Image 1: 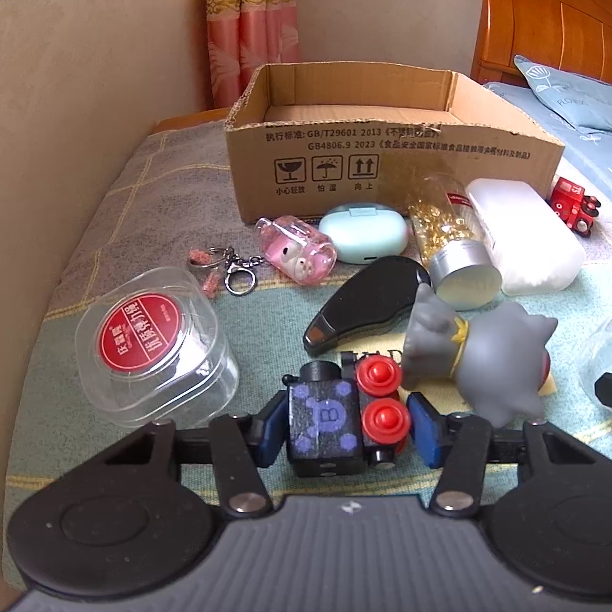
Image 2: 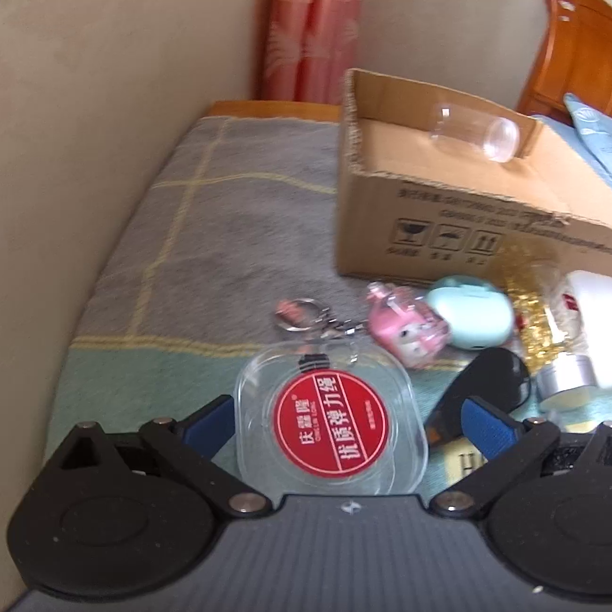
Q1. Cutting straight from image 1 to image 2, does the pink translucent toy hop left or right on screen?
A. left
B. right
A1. B

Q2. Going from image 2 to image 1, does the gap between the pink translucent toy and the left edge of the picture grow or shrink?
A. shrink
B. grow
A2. A

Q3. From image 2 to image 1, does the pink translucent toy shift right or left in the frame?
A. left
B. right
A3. A

